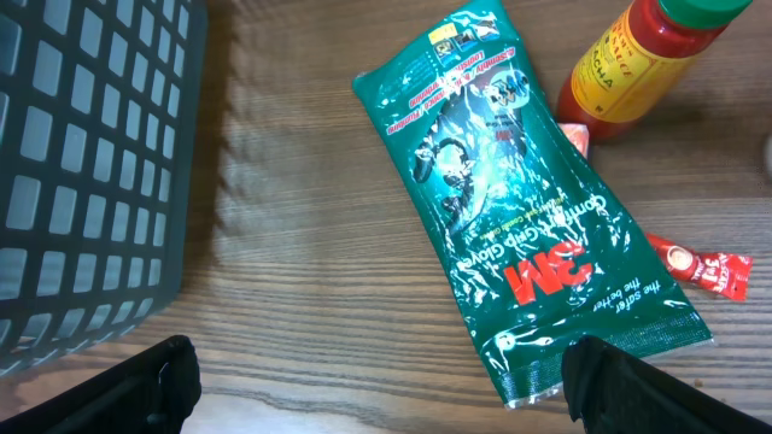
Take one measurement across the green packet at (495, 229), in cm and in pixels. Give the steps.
True size ~ 12.5 cm
Opposite edges: (443, 263), (591, 170)
Size in the image = sqrt((591 - 443)**2 + (263 - 170)**2) = 175 px
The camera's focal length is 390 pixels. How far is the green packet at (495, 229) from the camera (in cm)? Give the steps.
Distance = focal length * true size / size in the image = 390 * 12.5 / 175 = 27.9 cm
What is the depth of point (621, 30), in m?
0.225
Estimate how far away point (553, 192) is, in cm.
27.6
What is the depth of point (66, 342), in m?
0.240
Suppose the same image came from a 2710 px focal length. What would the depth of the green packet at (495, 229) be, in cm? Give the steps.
Distance = focal length * true size / size in the image = 2710 * 12.5 / 175 = 193.6 cm
